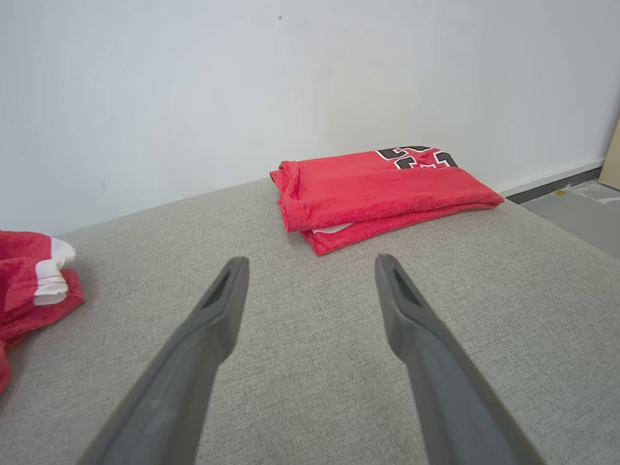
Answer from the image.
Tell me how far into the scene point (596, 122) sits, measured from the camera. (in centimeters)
about 84.2 centimeters

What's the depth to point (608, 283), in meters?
about 0.207 meters

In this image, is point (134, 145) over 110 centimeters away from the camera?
no

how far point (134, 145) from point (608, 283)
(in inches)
about 26.3 inches

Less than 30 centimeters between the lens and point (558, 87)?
no

